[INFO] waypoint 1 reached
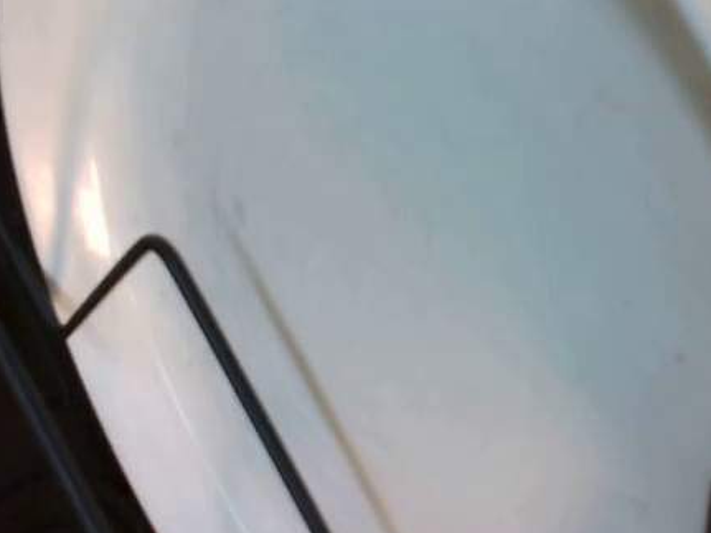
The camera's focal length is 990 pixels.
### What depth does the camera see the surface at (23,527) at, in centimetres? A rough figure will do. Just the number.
25

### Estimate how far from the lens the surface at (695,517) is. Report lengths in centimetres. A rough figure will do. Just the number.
14

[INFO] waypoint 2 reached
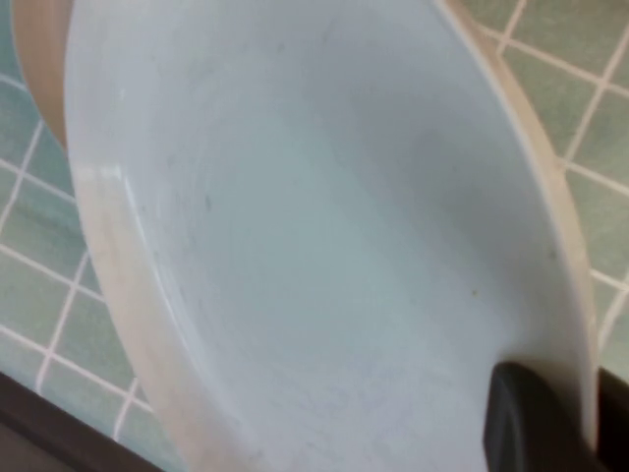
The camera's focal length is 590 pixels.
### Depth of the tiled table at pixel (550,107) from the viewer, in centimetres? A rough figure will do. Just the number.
29

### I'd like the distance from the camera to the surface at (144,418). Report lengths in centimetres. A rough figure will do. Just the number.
35

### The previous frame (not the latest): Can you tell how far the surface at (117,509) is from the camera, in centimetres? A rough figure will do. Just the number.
26

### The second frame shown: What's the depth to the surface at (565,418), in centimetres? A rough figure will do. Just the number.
9

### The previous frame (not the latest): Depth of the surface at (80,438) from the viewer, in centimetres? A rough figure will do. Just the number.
26

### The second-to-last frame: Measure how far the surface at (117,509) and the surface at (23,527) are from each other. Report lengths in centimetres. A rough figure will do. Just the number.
2

